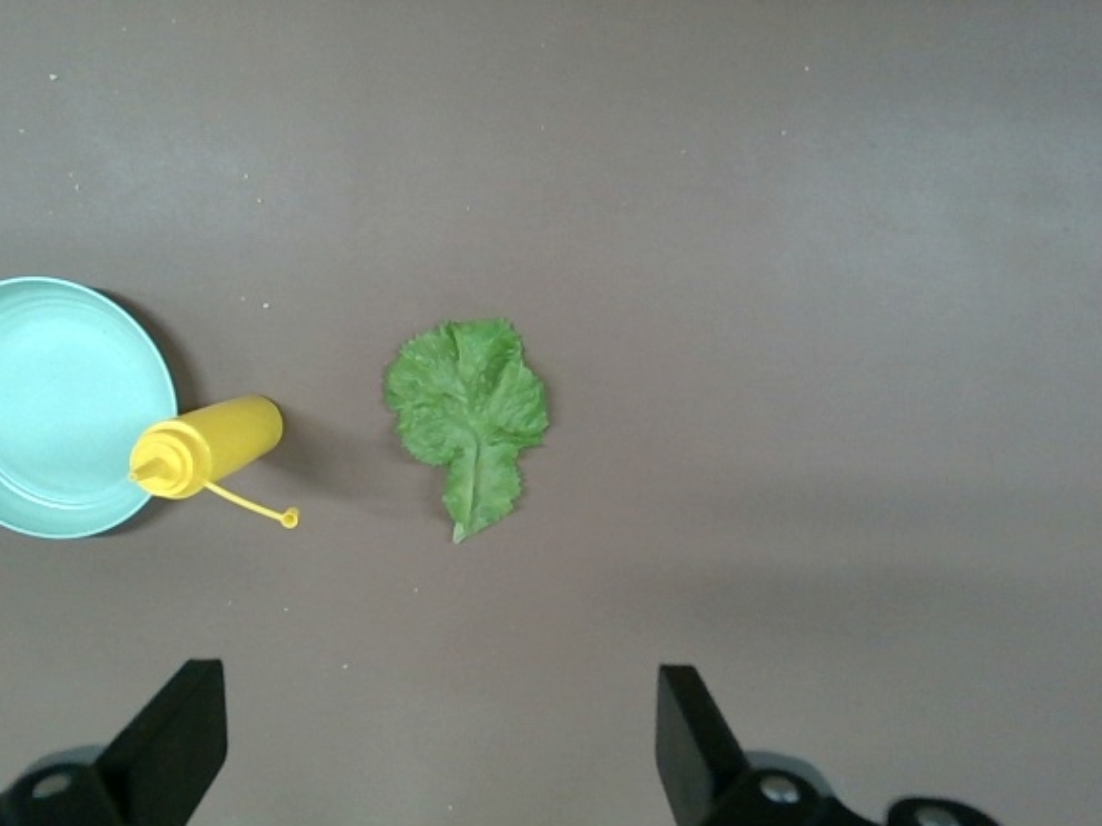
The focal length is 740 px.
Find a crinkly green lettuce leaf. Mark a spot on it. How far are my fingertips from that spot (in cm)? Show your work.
Where the fingertips would meet: pixel (448, 682), depth ~ 16.4 cm
Crinkly green lettuce leaf: pixel (469, 414), depth ~ 54.9 cm
Ahead = object depth - fingertip depth = 54.9 - 16.4 = 38.5 cm
Right of the fingertips ~ -0.9 cm
Down from the fingertips ~ -5.9 cm
Straight-line distance = sqrt(ahead**2 + right**2 + down**2) = sqrt(38.5**2 + (-0.9)**2 + (-5.9)**2) = 39.0 cm
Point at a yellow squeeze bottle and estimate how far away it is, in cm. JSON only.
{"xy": [210, 445], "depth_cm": 44.7}
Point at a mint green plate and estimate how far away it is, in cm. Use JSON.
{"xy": [18, 401], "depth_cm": 56.5}
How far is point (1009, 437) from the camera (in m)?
0.55
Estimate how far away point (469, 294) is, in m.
0.55
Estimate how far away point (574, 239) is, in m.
0.54
